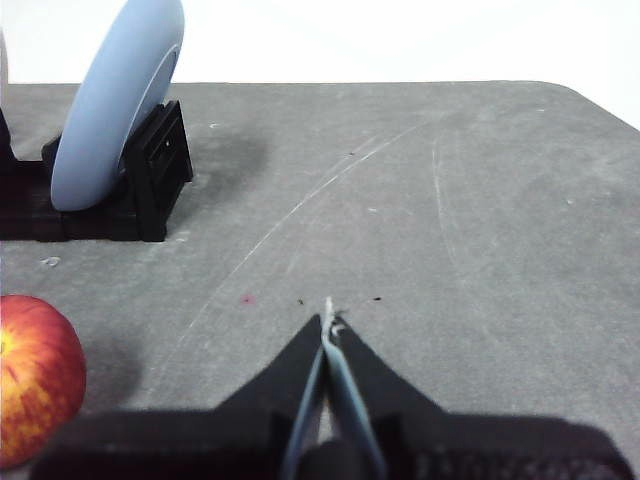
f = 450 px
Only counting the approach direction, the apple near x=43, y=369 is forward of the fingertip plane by 2 in.
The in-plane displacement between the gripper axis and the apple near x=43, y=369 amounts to 5 in to the left and 2 in down.
